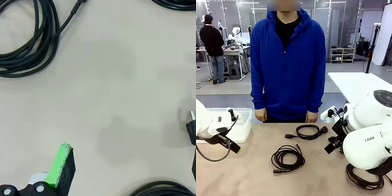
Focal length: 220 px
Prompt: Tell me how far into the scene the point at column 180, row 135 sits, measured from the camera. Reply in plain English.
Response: The point at column 180, row 135 sits 25.5 cm from the camera.

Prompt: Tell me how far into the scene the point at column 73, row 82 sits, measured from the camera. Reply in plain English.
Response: The point at column 73, row 82 sits 25.6 cm from the camera.

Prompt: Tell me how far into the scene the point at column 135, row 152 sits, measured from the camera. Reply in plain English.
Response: The point at column 135, row 152 sits 25.1 cm from the camera.

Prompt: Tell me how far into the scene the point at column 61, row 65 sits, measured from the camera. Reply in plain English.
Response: The point at column 61, row 65 sits 25.7 cm from the camera.

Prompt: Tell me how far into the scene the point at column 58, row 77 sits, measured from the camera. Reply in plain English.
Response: The point at column 58, row 77 sits 25.6 cm from the camera.

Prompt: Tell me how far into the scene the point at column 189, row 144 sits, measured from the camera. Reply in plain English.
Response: The point at column 189, row 144 sits 25.4 cm from the camera.

